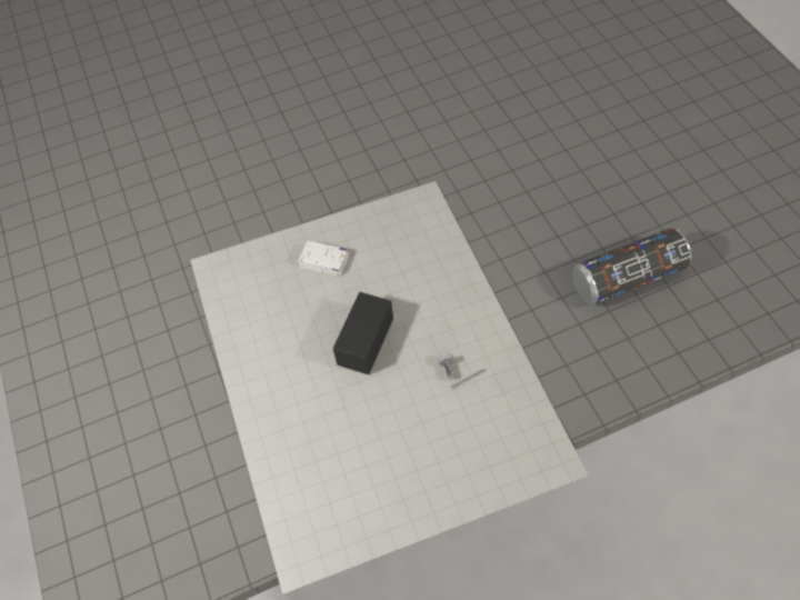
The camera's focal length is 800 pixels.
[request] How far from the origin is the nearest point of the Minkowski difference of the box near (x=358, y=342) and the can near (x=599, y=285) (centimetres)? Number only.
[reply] 22.1
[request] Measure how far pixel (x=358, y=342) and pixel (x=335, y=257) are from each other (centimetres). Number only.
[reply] 14.4
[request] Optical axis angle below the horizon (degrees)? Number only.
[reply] 58
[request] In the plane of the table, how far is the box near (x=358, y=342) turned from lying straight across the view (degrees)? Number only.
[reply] 69
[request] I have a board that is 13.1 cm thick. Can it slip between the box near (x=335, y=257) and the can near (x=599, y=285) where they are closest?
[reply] Yes
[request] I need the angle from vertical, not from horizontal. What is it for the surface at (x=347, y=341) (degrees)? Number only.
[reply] 90
